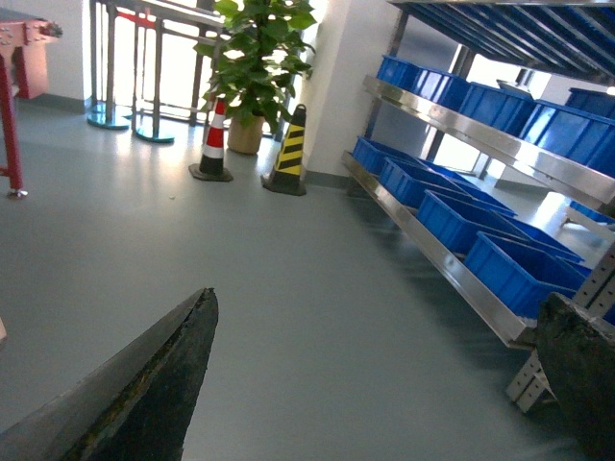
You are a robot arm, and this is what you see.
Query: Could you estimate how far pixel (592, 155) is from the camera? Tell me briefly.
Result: In camera coordinates, pixel (592, 155) has a depth of 47.4 in.
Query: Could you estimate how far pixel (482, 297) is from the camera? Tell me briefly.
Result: In camera coordinates, pixel (482, 297) has a depth of 60.8 in.
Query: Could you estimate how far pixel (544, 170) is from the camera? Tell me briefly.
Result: In camera coordinates, pixel (544, 170) has a depth of 52.4 in.
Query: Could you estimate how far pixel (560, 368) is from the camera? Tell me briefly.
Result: In camera coordinates, pixel (560, 368) has a depth of 3.4 in.
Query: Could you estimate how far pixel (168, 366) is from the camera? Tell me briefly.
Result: In camera coordinates, pixel (168, 366) has a depth of 3.0 in.
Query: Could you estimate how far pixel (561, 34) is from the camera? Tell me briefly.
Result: In camera coordinates, pixel (561, 34) has a depth of 67.7 in.
